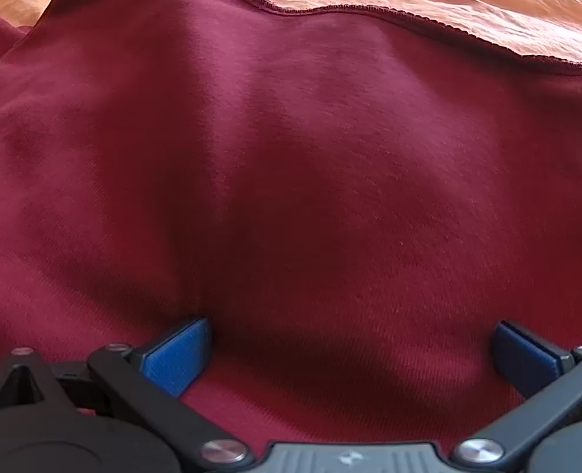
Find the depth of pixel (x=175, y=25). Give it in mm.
Approximately 205mm.
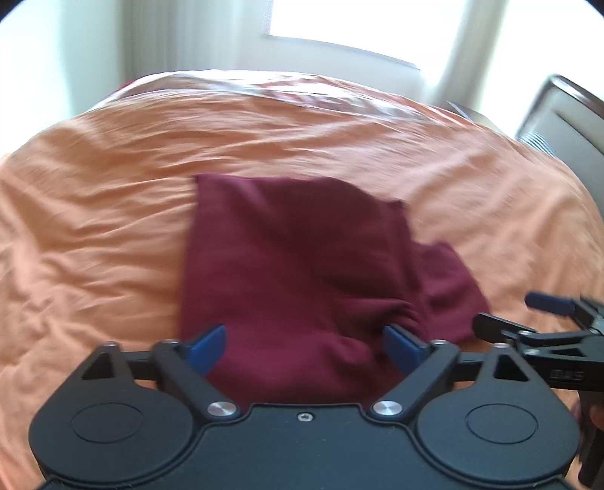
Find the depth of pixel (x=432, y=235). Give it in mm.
Approximately 378mm.
